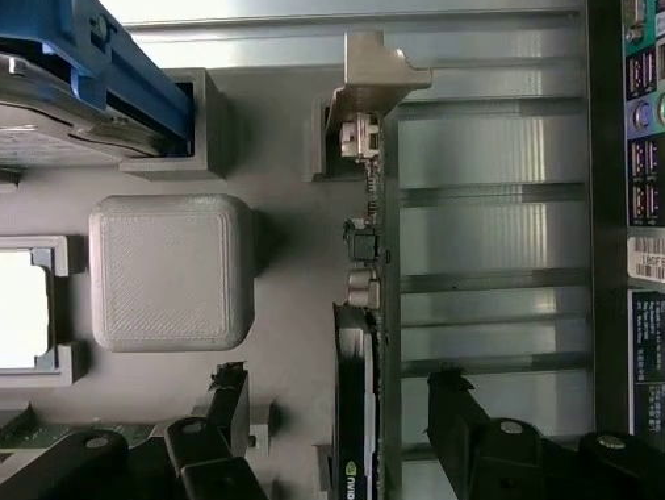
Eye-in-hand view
Is it the case that the square grey block at (170, 271) lies farther from the camera than the hard drive at (11, 126)? Yes or no? Answer: no
If you measured straight from the silver bracket at (380, 70) to the blue carrier at (74, 33) with a ruler, what would you get? Answer: approx 6.1 cm
Does the processor at (0, 309) sit beyond the 9 cm mark from the camera? Yes or no? Answer: yes
Who's closer to the camera, the silver bracket at (380, 70) or the gpu at (355, 411)? Answer: the silver bracket
Is the blue carrier at (74, 33) further back in the scene than point (544, 50)? Yes or no? Answer: no
How far do you reckon the square grey block at (170, 271) is from the processor at (0, 309)? Answer: They're about 16.6 cm apart.
Determine whether point (530, 465) is positioned farther from the camera than point (648, 12). Yes or no? Answer: no
